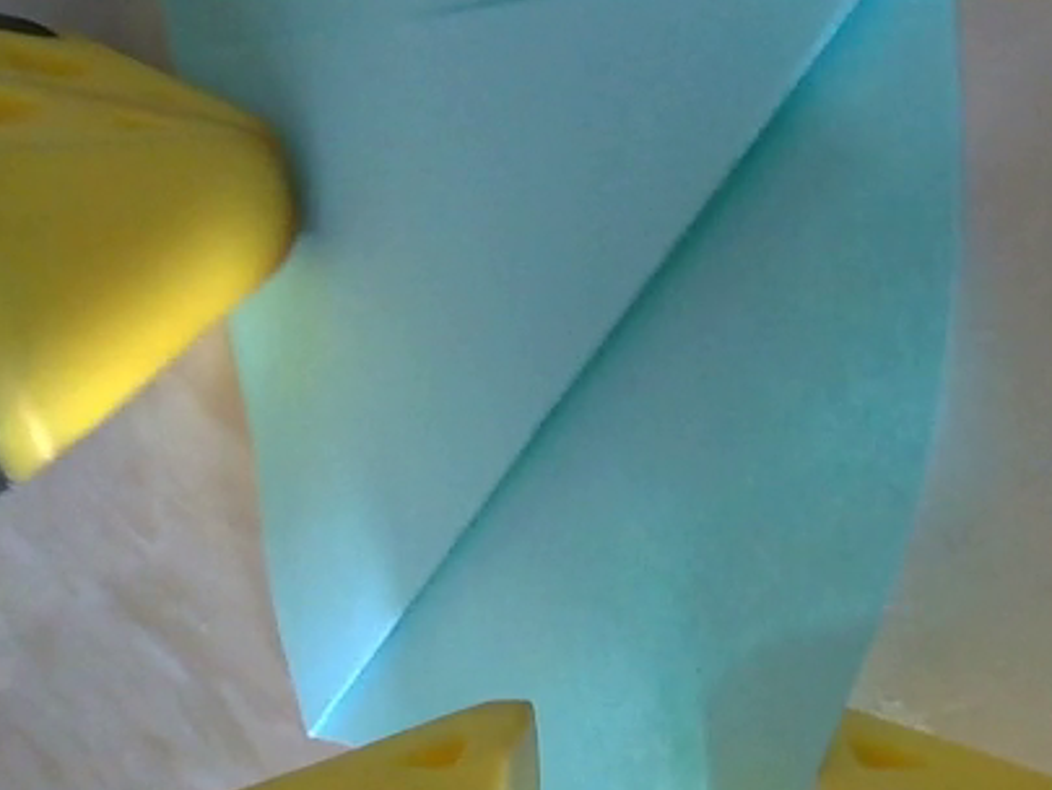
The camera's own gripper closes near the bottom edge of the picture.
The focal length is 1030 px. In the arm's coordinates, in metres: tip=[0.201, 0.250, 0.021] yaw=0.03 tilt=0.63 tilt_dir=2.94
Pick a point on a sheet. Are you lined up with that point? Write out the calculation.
Sheet: at (681, 513)
Going straight down, the gripper lands at: (735, 682)
Gap right in the image ≈ -0.006 m
Gap up in the image ≈ 0.017 m
Image right, in the arm's axes = (cos(yaw), sin(yaw)) = (cos(0.03), sin(0.03)) = (1.000, 0.030)
Image up, in the arm's axes = (-sin(yaw), cos(yaw)) = (-0.030, 1.000)
Move = gap right × image right + gap up × image up = -0.006 × (1.000, 0.030) + 0.017 × (-0.030, 1.000) = (-0.007, 0.017) m
New position = tip + move = (0.201, 0.250) + (-0.007, 0.017) = (0.194, 0.267) m
Distance to move = √((-0.007)² + 0.017²) = 0.018 m
Lined up (within 0.02 m)? 0.018 < 0.02, so yes
